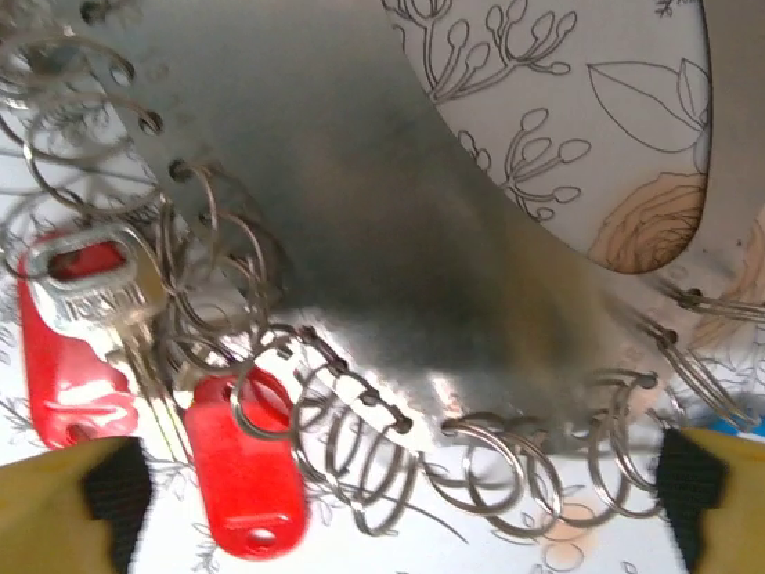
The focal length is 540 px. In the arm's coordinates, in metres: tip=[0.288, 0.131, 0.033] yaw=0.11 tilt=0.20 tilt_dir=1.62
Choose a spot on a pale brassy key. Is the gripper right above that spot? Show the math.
Pale brassy key: at (105, 304)
Where the gripper would land: (400, 394)
Offset right in the image ≈ -0.059 m
Offset up in the image ≈ 0.023 m
Image right, in the arm's axes = (cos(yaw), sin(yaw)) = (cos(0.11), sin(0.11)) = (0.994, 0.110)
Image up, in the arm's axes = (-sin(yaw), cos(yaw)) = (-0.110, 0.994)
Move = offset right × image right + offset up × image up = -0.059 × (0.994, 0.110) + 0.023 × (-0.110, 0.994) = (-0.061, 0.016) m
Goal = tip + move = (0.288, 0.131) + (-0.061, 0.016) = (0.227, 0.147) m
Distance to move = √((-0.061)² + 0.016²) = 0.063 m
Lined up (within 0.02 m)? 0.063 ≥ 0.02, so no
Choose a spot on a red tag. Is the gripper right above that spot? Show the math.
Red tag: at (249, 477)
Where the gripper would land: (400, 394)
Offset right in the image ≈ -0.033 m
Offset up in the image ≈ -0.017 m
Image right, in the arm's axes = (cos(yaw), sin(yaw)) = (cos(0.11), sin(0.11)) = (0.994, 0.110)
Image up, in the arm's axes = (-sin(yaw), cos(yaw)) = (-0.110, 0.994)
Move = offset right × image right + offset up × image up = -0.033 × (0.994, 0.110) + (-0.017) × (-0.110, 0.994) = (-0.031, -0.021) m
Goal = tip + move = (0.288, 0.131) + (-0.031, -0.021) = (0.257, 0.110) m
Distance to move = √((-0.031)² + (-0.021)²) = 0.037 m
Lined up (within 0.02 m)? 0.037 ≥ 0.02, so no
